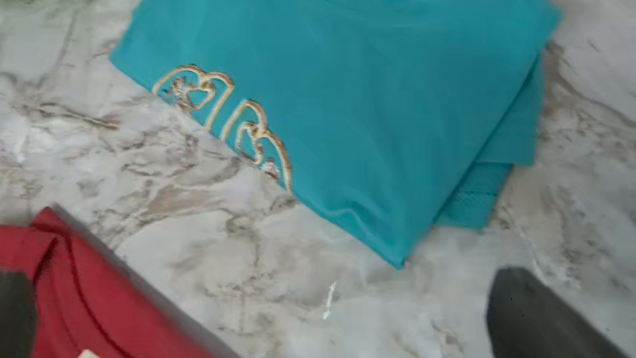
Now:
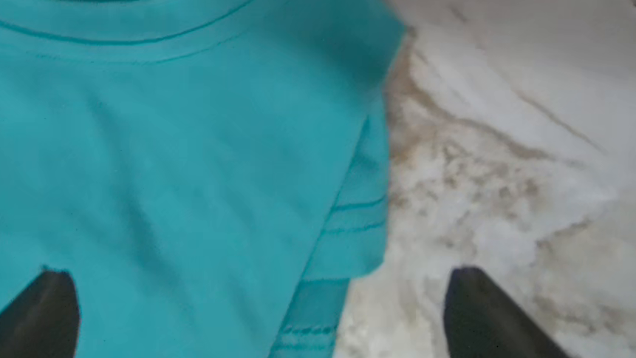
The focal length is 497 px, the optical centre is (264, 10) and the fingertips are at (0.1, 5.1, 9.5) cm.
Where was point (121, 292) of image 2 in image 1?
[359, 140]
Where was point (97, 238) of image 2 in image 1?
[353, 108]
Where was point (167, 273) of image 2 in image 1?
[391, 135]
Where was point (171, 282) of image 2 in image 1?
[393, 140]
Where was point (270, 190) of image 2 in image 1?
[465, 100]
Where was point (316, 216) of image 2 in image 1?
[492, 120]
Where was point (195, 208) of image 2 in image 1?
[416, 101]
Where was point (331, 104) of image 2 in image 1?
[510, 57]
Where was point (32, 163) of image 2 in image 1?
[323, 64]
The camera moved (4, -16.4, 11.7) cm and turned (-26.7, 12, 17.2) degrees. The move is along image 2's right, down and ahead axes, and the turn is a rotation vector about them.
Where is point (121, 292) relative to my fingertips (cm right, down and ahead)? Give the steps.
In image 1: (359, 140)
Lens distortion: small
With the camera's turn undone = (359, 140) rotated by (26.7, -12, -17.2) degrees = (252, -111)
Shift in y = -111 - 292 = -403 px
Pixels from centre = -111 - 10 = -121 px
Depth = (focal length × move down - pixels from centre × move ahead) / shift = (497 × (-16.4) - (-121) × 11.7) / (-403) = (-8150.8 - (-1415.7)) / (-403) = -6735.1 / (-403) = 16.7 cm
Right of the camera ≈ -4.8 cm
Down from the camera ≈ 8.8 cm
Offset = (right, down, depth) - fingertips = (-4.8, 8.8, 16.7) - (0.1, 5.1, 9.5) = (-4.9, 3.7, 7.2) cm
If I closed now, would that point be between the fingertips? no
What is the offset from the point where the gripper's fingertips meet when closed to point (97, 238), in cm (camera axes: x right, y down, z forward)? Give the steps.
In image 1: (353, 108)
Lens distortion: small
With the camera's turn undone = (353, 108) rotated by (26.7, -12, -17.2) degrees = (238, -141)
Shift in y = -141 - 238 = -379 px
Pixels from centre = -141 - 10 = -151 px
Depth = (focal length × move down - pixels from centre × move ahead) / shift = (497 × (-16.4) - (-151) × 11.7) / (-379) = (-8150.8 - (-1766.7)) / (-379) = -6384.1 / (-379) = 16.8 cm
Right of the camera ≈ -5.7 cm
Down from the camera ≈ 7.2 cm
Offset = (right, down, depth) - fingertips = (-5.7, 7.2, 16.8) - (0.1, 5.1, 9.5) = (-5.8, 2.1, 7.3) cm
If I closed now, would that point be between the fingertips? no
